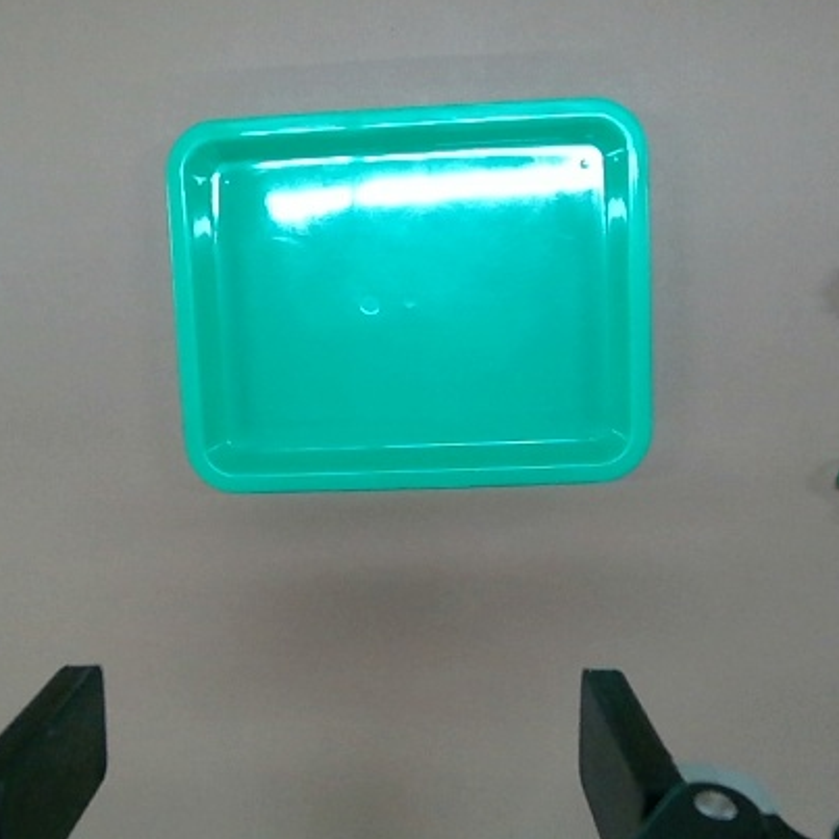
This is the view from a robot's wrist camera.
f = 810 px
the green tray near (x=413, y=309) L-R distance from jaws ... Right: 2.2 cm.
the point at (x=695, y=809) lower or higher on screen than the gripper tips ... Lower.
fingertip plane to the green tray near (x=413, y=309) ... 43.6 cm.
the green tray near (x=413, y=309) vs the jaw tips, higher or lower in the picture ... Higher.
